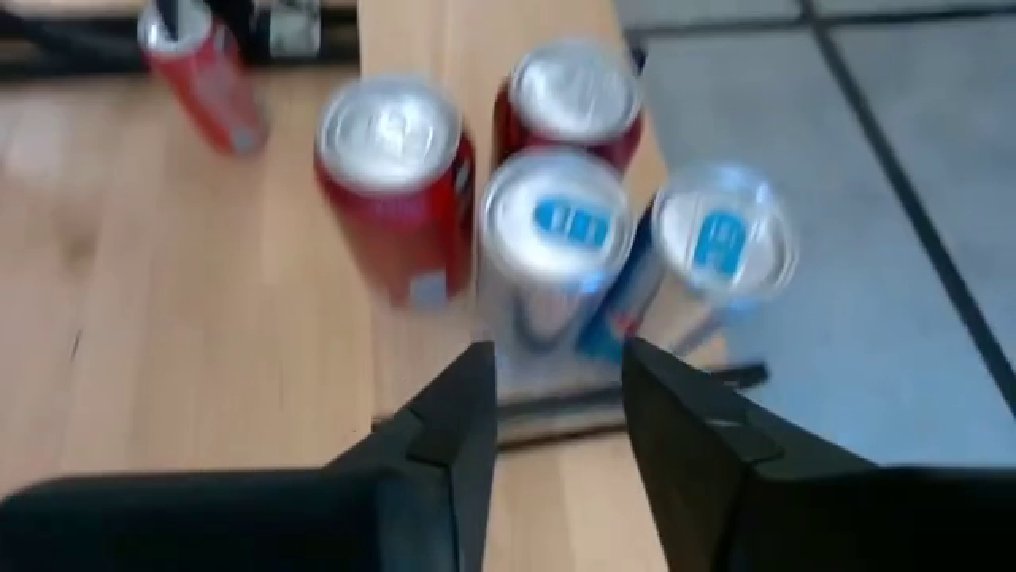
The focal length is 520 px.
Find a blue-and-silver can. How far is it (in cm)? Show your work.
Position in the image: (556, 212)
Endpoints: (480, 253), (626, 257)
Size in pixels = sqrt((626 - 480)**2 + (257 - 253)**2) = 146 px
Physical size ~ 4.7 cm
Distance from the camera = focal length * physical size / size in pixels = 520 * 4.7 / 146 = 16.7 cm
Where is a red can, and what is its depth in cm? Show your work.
Position in the image: (196, 61)
Endpoints: (177, 96), (237, 49)
Size in pixels = sqrt((237 - 177)**2 + (96 - 49)**2) = 76 px
Physical size ~ 6.2 cm
Distance from the camera = focal length * physical size / size in pixels = 520 * 6.2 / 76 = 42.4 cm
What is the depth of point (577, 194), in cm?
17.2
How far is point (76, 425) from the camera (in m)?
0.40
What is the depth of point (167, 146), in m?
0.50
